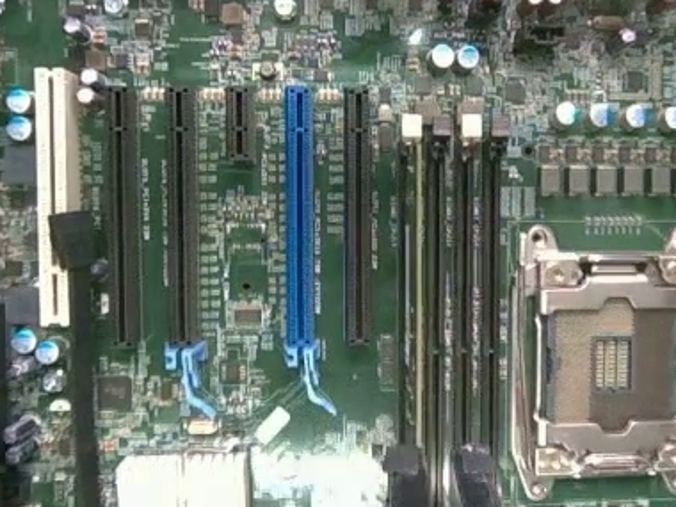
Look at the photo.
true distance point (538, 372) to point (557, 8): 13.2 centimetres
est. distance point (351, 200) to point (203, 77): 6.8 centimetres
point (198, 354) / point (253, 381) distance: 2.2 centimetres
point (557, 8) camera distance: 24.0 centimetres
